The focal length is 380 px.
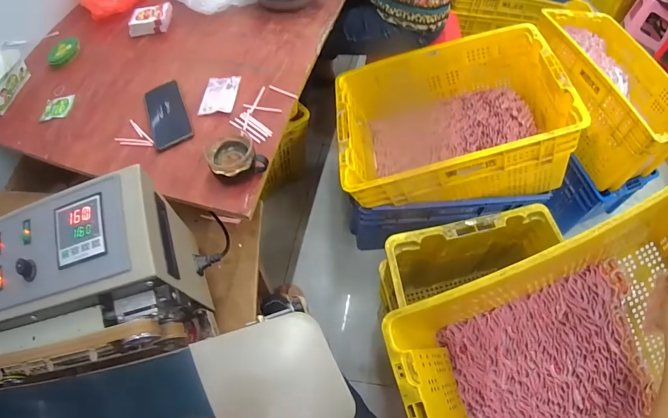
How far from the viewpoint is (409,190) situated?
0.878 m

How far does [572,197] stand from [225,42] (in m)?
1.144

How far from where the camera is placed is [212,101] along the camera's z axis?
66.2 centimetres

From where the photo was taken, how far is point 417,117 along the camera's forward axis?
1138mm

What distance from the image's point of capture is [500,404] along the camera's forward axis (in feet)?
1.994

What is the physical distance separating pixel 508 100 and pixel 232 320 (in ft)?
3.190

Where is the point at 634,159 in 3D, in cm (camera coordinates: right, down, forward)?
(82.9, -12.4, 79.5)

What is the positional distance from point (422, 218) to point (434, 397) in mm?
574

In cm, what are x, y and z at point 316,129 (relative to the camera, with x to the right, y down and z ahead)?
(-7.5, -31.7, 148.9)

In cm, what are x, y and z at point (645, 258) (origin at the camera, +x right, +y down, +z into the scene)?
(66.8, 12.8, 60.7)

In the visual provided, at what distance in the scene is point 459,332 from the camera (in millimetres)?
700

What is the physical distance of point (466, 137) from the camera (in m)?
1.039

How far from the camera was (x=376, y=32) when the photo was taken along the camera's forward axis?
3.226 feet

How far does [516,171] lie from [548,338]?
1.374 feet

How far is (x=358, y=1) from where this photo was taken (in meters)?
1.112

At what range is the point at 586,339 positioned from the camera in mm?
565

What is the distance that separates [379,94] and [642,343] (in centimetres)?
98.9
